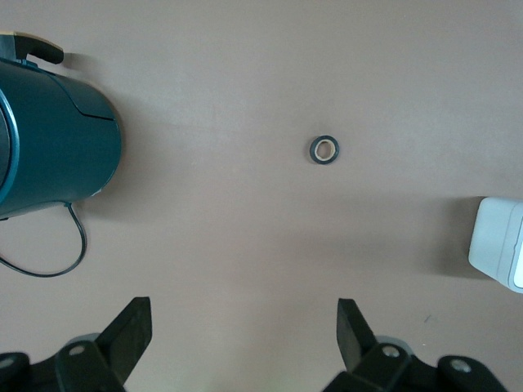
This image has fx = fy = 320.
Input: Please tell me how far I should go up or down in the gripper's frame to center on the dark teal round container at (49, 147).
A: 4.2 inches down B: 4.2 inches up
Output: B: 4.2 inches up
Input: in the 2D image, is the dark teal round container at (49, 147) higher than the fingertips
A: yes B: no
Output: A: yes
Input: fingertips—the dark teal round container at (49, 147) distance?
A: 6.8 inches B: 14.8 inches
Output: B: 14.8 inches
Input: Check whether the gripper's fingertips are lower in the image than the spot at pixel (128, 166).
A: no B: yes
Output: B: yes
